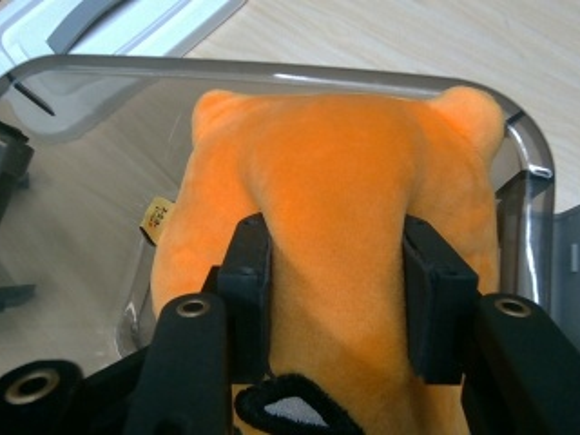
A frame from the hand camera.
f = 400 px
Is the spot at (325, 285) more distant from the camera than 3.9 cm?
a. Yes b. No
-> a. Yes
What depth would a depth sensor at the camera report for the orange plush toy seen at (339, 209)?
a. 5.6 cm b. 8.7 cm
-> b. 8.7 cm
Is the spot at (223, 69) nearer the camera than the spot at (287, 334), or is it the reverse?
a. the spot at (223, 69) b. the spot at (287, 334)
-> b. the spot at (287, 334)
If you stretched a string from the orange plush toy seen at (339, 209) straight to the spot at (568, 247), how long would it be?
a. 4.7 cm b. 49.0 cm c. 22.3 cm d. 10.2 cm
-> d. 10.2 cm
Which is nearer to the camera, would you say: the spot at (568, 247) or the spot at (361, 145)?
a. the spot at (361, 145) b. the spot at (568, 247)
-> a. the spot at (361, 145)
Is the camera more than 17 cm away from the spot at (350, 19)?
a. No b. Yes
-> b. Yes
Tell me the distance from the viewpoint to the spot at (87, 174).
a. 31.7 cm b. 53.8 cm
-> a. 31.7 cm
